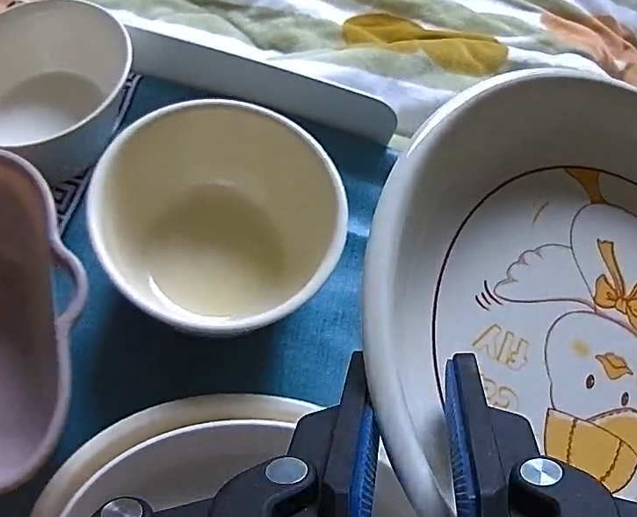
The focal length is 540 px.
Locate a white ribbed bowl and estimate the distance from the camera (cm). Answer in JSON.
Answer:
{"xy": [34, 84], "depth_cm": 32.9}

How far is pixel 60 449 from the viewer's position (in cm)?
24.5

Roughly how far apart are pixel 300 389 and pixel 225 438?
74mm

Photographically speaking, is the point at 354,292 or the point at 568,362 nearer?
the point at 568,362

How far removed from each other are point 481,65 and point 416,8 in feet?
0.586

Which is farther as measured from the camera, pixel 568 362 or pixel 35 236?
pixel 35 236

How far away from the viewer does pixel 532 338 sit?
152mm

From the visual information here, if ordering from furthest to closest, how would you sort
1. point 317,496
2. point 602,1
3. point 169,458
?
point 602,1 > point 169,458 > point 317,496

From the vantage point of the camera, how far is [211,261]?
30.2 centimetres

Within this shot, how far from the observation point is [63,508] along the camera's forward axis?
20.0 cm

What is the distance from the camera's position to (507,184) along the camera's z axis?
16.8 cm

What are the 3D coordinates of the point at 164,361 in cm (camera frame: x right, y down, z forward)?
(-8.4, 5.5, 28.0)

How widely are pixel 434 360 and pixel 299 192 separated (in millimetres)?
168

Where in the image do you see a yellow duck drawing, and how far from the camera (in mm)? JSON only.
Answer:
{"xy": [598, 302], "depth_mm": 161}

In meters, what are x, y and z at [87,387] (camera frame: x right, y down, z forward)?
(-0.124, 0.068, 0.263)

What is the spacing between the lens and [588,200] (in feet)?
0.573

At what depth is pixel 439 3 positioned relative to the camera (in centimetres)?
80.4

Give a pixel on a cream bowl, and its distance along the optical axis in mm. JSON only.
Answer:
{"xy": [218, 215], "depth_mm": 311}

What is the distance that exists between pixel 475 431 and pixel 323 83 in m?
0.297

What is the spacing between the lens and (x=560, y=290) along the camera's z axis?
159 mm
